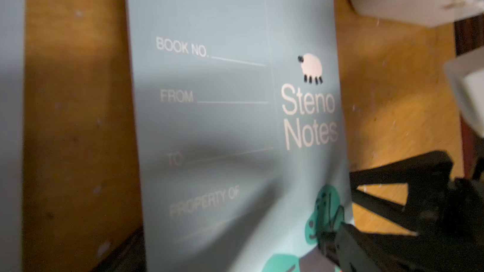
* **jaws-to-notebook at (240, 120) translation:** right: 0 centimetres, then up: 4 centimetres, then forward: 3 centimetres
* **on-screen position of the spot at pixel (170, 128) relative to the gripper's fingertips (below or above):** above
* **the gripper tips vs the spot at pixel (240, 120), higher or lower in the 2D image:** lower
